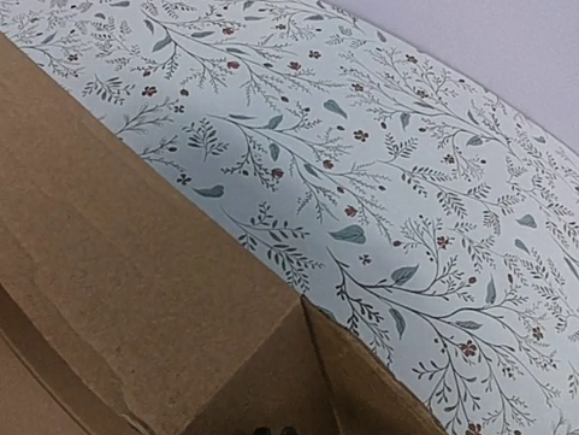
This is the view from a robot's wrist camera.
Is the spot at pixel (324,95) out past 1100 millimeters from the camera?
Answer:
no
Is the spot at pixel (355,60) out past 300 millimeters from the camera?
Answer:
yes
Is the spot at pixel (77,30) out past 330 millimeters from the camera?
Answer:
yes
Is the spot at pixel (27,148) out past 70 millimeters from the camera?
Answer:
yes
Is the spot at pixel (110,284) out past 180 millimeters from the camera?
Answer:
no
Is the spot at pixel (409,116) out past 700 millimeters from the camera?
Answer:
no
